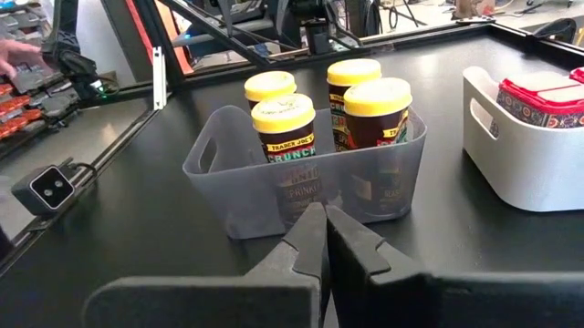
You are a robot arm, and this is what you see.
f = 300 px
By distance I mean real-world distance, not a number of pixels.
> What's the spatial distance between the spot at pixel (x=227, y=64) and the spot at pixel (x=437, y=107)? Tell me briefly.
Just about 564 millimeters.
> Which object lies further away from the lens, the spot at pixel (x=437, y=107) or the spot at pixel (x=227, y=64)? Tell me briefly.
The more distant is the spot at pixel (x=227, y=64).
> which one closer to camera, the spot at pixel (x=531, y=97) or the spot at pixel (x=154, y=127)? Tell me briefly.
The spot at pixel (x=531, y=97) is nearer the lens.
